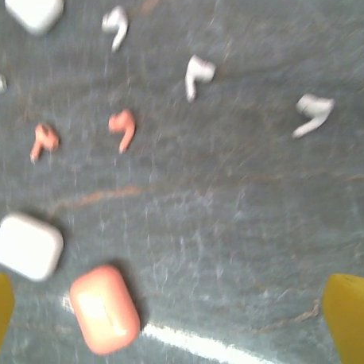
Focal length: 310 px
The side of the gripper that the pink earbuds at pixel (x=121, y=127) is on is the left.
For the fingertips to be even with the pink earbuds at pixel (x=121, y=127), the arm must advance 177 millimeters.
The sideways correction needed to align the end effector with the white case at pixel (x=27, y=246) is 114 millimeters to the left.
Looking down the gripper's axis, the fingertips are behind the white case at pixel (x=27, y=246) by 131 millimeters.
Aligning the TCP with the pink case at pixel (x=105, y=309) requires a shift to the left.
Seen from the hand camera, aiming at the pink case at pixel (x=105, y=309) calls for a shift down.
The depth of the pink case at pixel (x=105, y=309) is 226 millimeters.
